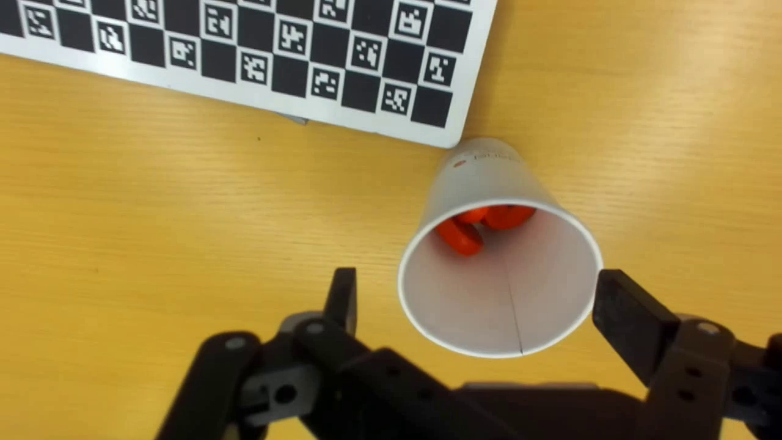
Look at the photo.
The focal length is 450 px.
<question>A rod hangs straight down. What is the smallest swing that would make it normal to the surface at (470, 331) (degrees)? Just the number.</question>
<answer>82</answer>
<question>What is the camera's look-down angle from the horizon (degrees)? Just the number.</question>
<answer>59</answer>
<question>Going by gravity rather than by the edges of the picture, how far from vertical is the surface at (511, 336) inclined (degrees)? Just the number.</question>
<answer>10</answer>
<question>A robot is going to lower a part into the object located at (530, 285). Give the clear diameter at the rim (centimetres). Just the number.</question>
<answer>8.1</answer>
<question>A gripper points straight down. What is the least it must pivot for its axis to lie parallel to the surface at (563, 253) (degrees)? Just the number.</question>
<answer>6</answer>
